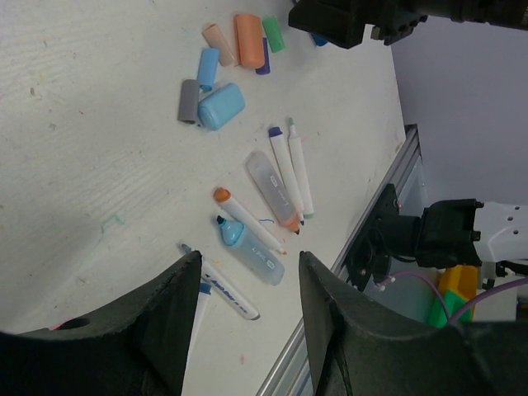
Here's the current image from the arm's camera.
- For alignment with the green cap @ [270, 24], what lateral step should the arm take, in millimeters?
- right by 11mm
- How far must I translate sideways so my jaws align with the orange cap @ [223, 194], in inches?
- left by 1.1in
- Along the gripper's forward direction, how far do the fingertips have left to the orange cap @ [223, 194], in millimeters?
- 97mm
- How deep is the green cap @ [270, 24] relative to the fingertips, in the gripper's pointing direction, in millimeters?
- 240mm
